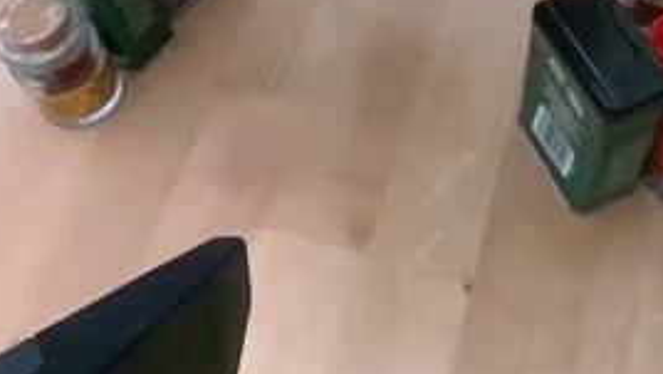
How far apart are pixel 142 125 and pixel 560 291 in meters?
0.208

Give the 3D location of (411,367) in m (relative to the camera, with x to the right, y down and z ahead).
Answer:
(0.032, 0.071, 0.318)

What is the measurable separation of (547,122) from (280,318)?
0.137m

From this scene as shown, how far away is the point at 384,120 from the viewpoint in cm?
37.5

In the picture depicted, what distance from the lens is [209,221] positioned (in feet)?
1.185

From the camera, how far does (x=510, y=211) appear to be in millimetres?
344

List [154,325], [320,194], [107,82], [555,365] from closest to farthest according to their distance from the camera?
[154,325]
[555,365]
[320,194]
[107,82]

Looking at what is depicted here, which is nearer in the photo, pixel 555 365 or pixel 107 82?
pixel 555 365

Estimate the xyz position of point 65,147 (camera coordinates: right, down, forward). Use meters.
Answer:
(-0.124, -0.019, 0.389)

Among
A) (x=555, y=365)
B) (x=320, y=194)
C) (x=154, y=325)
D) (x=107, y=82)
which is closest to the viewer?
(x=154, y=325)

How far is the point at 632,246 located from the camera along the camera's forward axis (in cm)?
32.9

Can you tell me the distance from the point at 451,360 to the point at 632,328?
0.073 metres

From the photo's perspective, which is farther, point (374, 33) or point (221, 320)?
point (374, 33)

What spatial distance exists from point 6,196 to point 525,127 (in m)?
0.239

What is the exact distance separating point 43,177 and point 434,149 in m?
0.181

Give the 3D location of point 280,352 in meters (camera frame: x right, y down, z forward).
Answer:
(-0.019, 0.066, 0.328)

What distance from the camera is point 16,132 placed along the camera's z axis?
397 mm

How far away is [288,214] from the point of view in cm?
35.7

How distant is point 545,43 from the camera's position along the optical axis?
0.296 metres

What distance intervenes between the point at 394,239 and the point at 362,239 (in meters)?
0.014

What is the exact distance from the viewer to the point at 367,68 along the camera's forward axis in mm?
390

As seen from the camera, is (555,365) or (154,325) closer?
(154,325)

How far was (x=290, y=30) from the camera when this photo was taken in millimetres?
407
